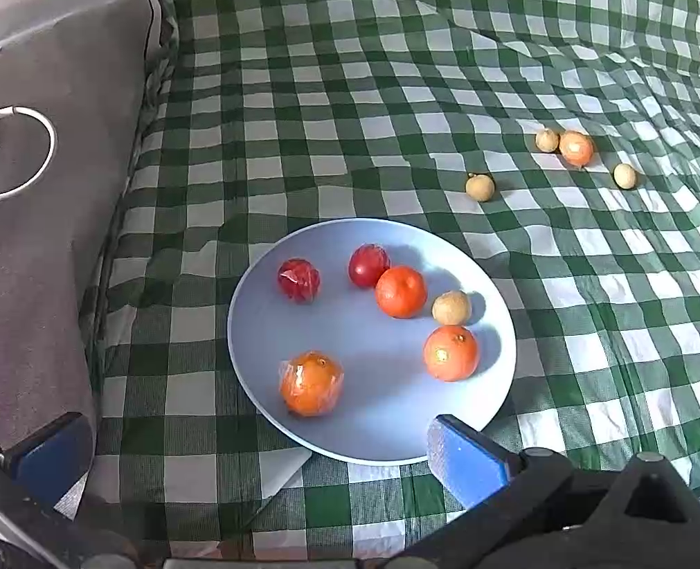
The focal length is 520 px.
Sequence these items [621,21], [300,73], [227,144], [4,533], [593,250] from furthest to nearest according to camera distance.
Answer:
[621,21]
[300,73]
[227,144]
[593,250]
[4,533]

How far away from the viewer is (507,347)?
342mm

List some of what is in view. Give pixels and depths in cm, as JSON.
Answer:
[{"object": "plate", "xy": [257, 345], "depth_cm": 33.1}, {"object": "checked cloth", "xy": [417, 39], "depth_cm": 61.7}]

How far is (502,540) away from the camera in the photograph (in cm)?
6.8

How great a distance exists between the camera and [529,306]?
0.392 meters

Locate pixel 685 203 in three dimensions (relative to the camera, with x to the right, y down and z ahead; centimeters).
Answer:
(39.3, -9.3, 49.9)

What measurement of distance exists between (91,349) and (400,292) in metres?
0.217

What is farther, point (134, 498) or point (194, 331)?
point (194, 331)

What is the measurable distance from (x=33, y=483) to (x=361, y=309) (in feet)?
0.965

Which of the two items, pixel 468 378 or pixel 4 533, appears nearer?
pixel 4 533

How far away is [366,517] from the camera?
0.955 feet

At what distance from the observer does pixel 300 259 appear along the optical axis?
0.367 meters

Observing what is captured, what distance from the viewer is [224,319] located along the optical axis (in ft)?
1.174

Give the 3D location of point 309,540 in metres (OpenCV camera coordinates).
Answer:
(-0.020, 0.153, 0.282)

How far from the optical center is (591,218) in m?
0.468

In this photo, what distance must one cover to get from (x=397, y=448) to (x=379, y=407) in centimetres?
3.3

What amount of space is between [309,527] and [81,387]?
159 millimetres

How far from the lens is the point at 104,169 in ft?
1.162
